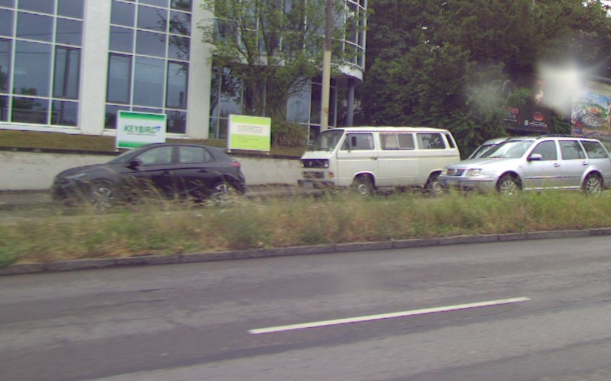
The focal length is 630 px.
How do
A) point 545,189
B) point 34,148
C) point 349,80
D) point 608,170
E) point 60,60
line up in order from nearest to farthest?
1. point 545,189
2. point 608,170
3. point 34,148
4. point 60,60
5. point 349,80

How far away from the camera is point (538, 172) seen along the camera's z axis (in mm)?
12668

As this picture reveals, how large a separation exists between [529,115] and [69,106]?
18.0m

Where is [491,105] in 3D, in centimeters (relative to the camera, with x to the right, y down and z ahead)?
(712, -311, 2346)

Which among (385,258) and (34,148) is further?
(34,148)

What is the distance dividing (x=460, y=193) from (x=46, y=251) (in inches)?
280

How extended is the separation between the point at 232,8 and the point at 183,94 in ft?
11.3

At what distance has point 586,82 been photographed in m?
28.2

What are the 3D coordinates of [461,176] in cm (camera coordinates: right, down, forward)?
(328, -29, 1298)

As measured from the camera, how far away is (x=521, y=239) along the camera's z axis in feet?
34.3

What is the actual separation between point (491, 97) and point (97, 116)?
14190 millimetres

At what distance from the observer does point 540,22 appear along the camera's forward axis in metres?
24.3

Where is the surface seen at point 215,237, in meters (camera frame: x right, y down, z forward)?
(-1.26, 0.64, 9.25)

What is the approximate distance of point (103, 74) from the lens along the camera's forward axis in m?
21.6

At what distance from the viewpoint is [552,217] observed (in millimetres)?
11451

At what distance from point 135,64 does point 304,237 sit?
1486cm

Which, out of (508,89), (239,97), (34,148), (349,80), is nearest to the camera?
(34,148)

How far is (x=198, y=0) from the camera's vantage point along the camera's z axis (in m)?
22.9

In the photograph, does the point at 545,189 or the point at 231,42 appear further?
the point at 231,42

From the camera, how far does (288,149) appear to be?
21.0 meters

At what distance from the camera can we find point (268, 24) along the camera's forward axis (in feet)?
70.4

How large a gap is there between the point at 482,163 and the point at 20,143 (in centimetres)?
1214

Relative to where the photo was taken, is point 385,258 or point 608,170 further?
point 608,170
